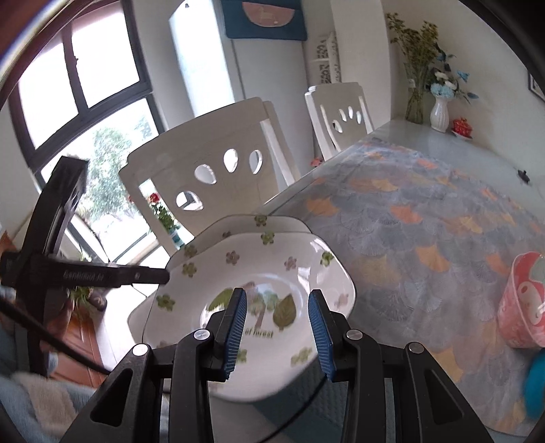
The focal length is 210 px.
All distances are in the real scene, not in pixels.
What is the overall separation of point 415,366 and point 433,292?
0.197m

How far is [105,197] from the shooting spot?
3.850 feet

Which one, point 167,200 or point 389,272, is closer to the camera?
point 389,272

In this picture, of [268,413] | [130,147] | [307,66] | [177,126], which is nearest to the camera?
[268,413]

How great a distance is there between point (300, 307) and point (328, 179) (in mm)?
265

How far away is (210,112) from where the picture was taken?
32.5 centimetres

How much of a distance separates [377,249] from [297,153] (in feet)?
3.527

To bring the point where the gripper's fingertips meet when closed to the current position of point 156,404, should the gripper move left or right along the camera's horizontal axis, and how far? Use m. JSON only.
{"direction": "left", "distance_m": 0.043}

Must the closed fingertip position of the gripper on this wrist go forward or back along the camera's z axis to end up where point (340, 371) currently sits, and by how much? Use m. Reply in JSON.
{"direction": "back", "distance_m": 0.067}

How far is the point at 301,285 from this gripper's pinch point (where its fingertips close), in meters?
0.081

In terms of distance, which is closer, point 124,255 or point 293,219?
point 293,219

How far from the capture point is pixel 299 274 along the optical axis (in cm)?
21.1

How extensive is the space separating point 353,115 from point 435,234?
0.567 m

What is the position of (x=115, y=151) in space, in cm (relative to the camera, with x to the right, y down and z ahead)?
(-106.7, -61.2, 102.0)

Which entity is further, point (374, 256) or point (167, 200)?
point (167, 200)

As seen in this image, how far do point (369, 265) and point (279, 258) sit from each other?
0.110m

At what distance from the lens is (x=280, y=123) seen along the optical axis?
0.988 m

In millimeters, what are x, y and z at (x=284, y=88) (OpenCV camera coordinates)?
(53, -791, 870)

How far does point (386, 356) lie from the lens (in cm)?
6.4

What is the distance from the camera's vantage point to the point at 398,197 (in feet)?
1.031

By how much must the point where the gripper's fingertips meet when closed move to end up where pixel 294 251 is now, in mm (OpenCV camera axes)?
(20, -26, 95)

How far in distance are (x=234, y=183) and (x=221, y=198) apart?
4.2 centimetres

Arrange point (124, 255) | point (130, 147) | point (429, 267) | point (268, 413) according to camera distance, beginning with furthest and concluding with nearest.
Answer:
1. point (124, 255)
2. point (130, 147)
3. point (429, 267)
4. point (268, 413)

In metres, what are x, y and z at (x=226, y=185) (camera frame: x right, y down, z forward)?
(-0.096, -0.112, 0.399)

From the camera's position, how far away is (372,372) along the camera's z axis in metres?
0.052

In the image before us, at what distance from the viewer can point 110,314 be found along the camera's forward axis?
0.980 m

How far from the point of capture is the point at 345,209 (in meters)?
0.309
